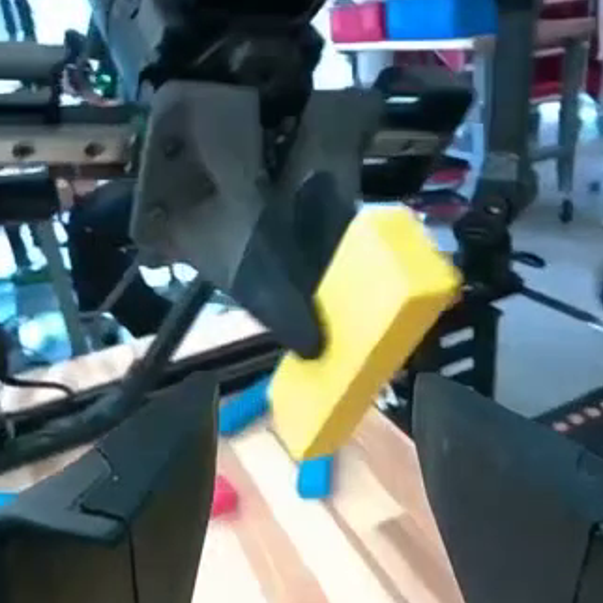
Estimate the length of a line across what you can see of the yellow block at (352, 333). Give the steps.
Physical span ≈ 2.5 cm
Endpoints: (317, 307), (398, 368)
Span in the image = sqrt((398 - 317)^2 + (368 - 307)^2) = 101 px
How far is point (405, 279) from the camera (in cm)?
12.4
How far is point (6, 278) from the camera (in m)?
2.922
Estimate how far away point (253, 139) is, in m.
0.174
